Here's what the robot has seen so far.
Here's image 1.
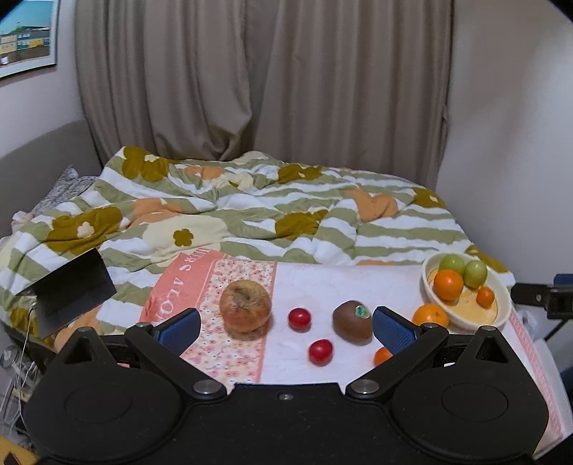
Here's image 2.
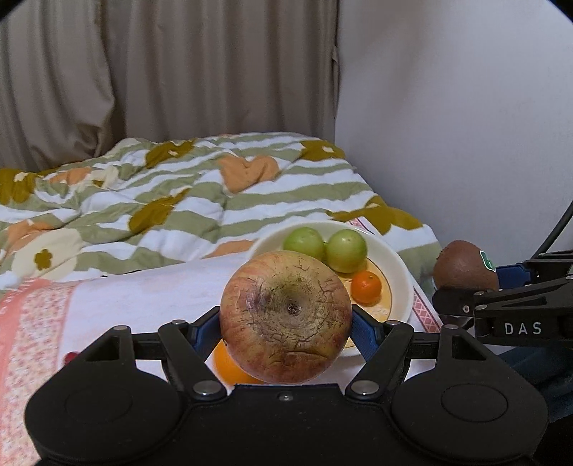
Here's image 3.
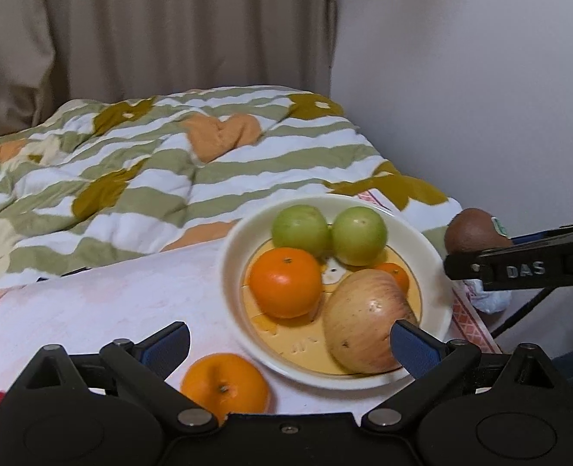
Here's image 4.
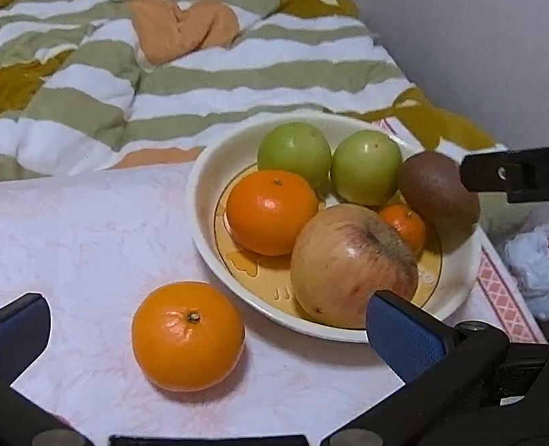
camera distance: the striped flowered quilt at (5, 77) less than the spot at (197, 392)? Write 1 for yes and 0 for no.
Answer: 0
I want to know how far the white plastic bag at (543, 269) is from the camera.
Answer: 74.9 centimetres
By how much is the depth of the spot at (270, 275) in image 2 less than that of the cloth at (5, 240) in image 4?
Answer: 17.9 centimetres
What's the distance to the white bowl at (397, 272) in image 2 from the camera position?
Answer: 32.1 centimetres
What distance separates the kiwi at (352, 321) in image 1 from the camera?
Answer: 34.6 centimetres
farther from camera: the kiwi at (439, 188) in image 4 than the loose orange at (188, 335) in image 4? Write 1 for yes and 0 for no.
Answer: 1
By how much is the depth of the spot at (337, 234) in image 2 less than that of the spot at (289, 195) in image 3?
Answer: 28.0 centimetres
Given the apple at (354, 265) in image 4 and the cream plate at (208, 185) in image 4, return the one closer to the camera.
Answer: the apple
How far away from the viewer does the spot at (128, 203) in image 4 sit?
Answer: 34.7 centimetres
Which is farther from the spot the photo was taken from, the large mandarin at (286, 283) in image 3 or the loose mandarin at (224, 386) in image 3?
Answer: the large mandarin
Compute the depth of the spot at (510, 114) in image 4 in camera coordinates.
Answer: 85.6 centimetres
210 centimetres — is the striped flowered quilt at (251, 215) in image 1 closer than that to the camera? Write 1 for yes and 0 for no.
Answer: 1
